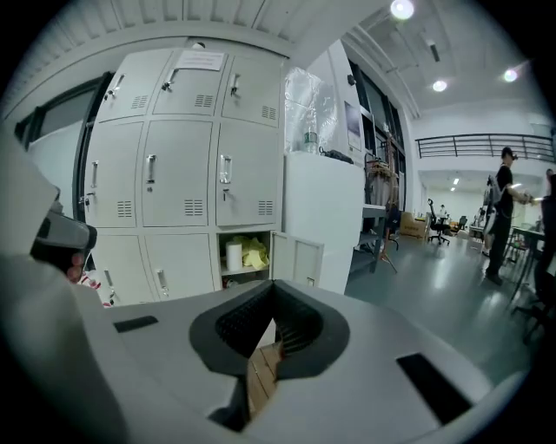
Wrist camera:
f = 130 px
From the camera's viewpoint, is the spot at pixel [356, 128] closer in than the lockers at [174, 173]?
no
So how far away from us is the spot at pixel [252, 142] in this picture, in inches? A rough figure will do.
20 in
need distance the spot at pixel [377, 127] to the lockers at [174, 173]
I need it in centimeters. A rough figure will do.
364 cm
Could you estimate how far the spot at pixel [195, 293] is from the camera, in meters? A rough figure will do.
0.48 m
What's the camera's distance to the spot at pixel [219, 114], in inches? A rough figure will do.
17 in
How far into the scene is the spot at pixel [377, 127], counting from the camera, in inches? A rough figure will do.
84 in
